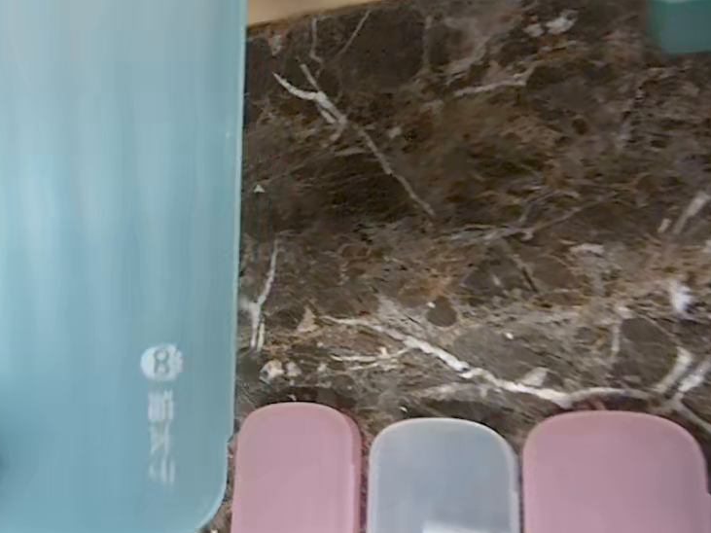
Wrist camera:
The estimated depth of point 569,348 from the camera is 13.8 in.
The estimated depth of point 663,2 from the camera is 5.1 in.
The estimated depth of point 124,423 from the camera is 5.9 in.
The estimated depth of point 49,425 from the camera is 5.8 in.
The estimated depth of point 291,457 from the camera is 14.7 in.
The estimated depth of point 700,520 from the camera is 11.6 in.
